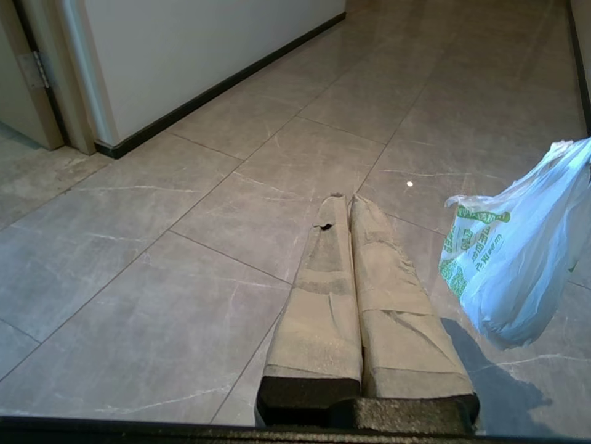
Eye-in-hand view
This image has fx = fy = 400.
<question>Depth of the spot at pixel x=388, y=126 from the viewer? Tell me briefly.</question>
<answer>The camera sees the spot at pixel x=388, y=126 at a depth of 1.69m.</answer>
<question>Depth of the spot at pixel x=354, y=66 from the viewer? Tell me briefly.</question>
<answer>The camera sees the spot at pixel x=354, y=66 at a depth of 2.14m.</answer>
<question>Depth of the spot at pixel x=466, y=177 from the viewer? Tell me briefly.</question>
<answer>The camera sees the spot at pixel x=466, y=177 at a depth of 1.46m.</answer>
<question>Depth of the spot at pixel x=74, y=85 from the viewer? Tell me briefly.</question>
<answer>The camera sees the spot at pixel x=74, y=85 at a depth of 1.21m.</answer>
<question>Depth of the spot at pixel x=500, y=158 from the viewer? Tell me briefly.</question>
<answer>The camera sees the spot at pixel x=500, y=158 at a depth of 1.58m.</answer>
<question>Depth of the spot at pixel x=551, y=27 from the viewer? Tell me briefly.</question>
<answer>The camera sees the spot at pixel x=551, y=27 at a depth of 3.16m.</answer>
